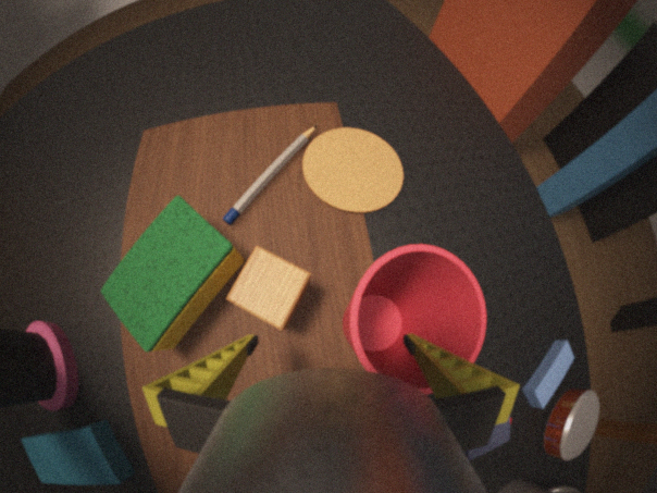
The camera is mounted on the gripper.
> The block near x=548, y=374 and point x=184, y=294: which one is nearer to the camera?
Point x=184, y=294.
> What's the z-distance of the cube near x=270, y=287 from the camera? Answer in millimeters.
154 mm.
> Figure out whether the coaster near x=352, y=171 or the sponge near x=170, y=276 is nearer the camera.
The sponge.
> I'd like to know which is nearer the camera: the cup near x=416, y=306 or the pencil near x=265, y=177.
The cup.
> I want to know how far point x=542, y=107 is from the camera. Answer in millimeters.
737 mm.
